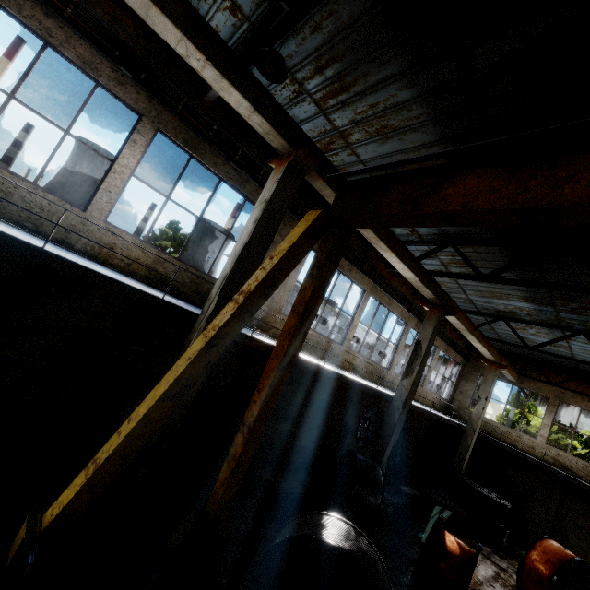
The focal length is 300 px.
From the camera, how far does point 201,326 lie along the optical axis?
5.49 metres

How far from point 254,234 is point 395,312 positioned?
35.0ft

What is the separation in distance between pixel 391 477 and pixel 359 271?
1135 centimetres

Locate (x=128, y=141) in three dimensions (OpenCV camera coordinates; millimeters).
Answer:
(-3818, -3522, 6770)

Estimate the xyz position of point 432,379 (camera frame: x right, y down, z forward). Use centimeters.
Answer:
(3177, 1944, 6800)

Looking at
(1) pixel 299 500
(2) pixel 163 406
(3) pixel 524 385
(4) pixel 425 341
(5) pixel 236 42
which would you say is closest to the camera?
(2) pixel 163 406

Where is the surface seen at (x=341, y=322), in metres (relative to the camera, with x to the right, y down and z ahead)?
(7.24, 4.23, 45.88)

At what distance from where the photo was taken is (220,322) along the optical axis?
4.34 meters

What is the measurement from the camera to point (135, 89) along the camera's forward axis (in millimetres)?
6695

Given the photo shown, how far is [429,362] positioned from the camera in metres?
17.9

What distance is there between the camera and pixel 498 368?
51.2ft

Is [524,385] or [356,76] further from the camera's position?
[524,385]

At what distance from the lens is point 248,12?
5.55 m

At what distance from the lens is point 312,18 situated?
518 cm

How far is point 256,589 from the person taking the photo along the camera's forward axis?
166 inches

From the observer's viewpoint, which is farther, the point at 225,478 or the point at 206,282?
the point at 206,282

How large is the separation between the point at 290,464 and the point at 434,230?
1005 cm

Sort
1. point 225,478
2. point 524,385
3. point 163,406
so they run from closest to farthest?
point 163,406, point 225,478, point 524,385

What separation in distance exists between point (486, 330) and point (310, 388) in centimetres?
1204

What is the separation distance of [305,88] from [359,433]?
15.3 m

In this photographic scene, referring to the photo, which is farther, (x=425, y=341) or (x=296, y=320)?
(x=425, y=341)

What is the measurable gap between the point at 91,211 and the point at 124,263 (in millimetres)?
1294

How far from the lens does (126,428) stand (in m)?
4.19
